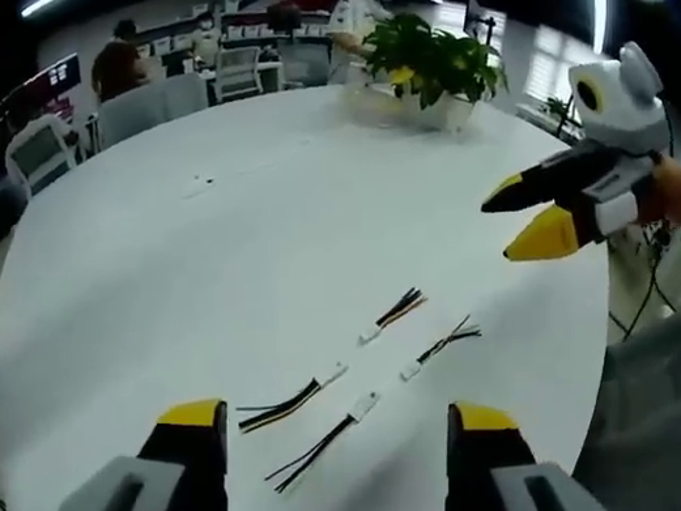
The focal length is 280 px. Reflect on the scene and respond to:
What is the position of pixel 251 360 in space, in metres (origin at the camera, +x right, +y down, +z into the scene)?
(-0.072, 0.083, 0.201)

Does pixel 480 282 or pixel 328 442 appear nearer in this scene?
pixel 328 442

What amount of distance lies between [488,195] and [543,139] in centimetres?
99.1

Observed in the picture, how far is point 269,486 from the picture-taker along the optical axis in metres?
0.13

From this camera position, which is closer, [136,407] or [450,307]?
[136,407]

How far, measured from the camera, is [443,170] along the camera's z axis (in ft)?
1.54

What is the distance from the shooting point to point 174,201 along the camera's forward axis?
359 millimetres

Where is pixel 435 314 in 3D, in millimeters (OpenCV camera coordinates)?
(89, 54, 242)

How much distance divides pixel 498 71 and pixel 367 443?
788 millimetres

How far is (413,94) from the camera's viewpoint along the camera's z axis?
567 mm

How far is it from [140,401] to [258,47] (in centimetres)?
330.3

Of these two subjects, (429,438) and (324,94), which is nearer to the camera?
(429,438)

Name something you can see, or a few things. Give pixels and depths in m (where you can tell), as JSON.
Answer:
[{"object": "potted green plant", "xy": [430, 63], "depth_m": 0.505}, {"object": "yellow-black cable", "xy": [293, 403]}, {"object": "orange-black cable", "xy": [394, 315]}, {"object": "white table", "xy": [188, 267], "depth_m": 0.267}]

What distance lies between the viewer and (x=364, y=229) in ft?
1.07

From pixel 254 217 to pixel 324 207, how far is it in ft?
0.30

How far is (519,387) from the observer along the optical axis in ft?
0.61

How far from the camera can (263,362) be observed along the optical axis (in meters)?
0.20

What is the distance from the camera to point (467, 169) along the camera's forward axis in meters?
0.49
